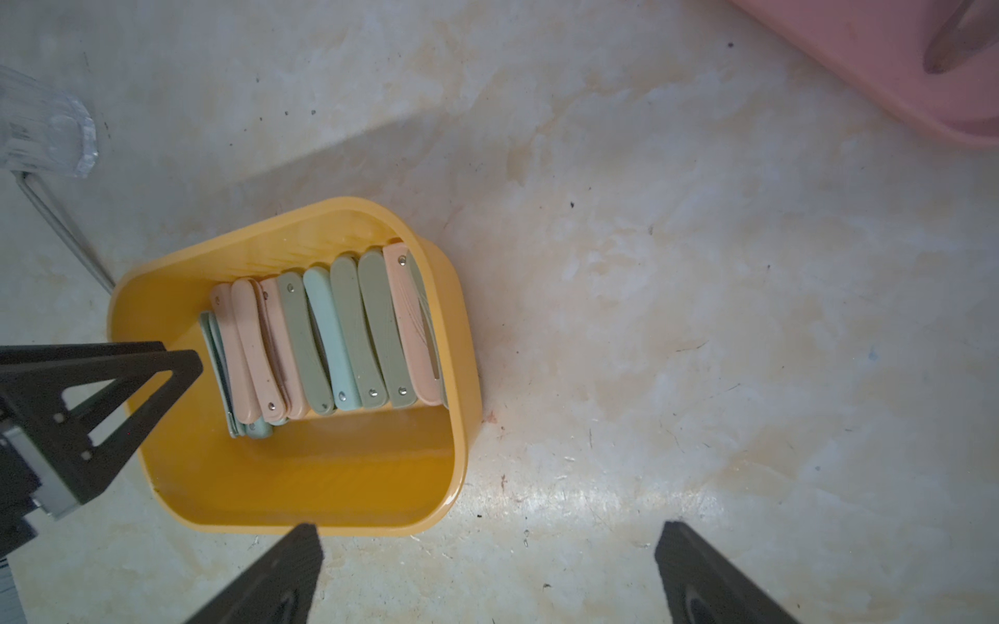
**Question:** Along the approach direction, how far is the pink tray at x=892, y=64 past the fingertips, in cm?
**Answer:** 10.9 cm

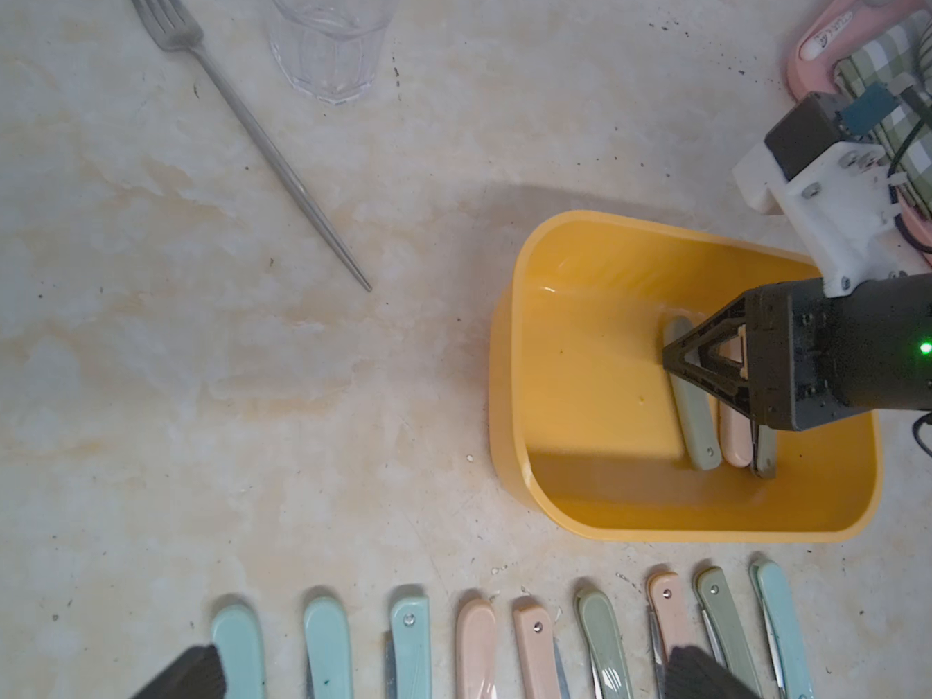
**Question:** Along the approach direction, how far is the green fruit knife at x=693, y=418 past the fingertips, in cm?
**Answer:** 20.6 cm

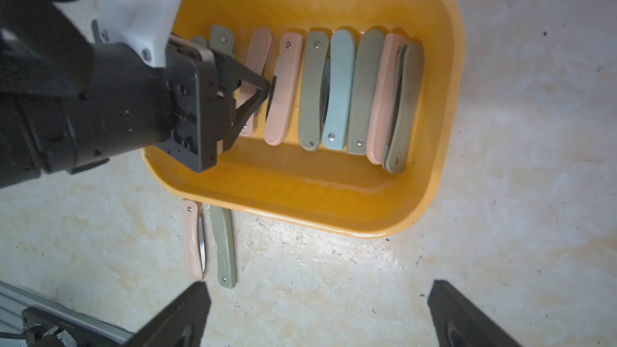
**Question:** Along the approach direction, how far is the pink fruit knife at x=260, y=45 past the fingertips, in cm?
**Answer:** 17.1 cm

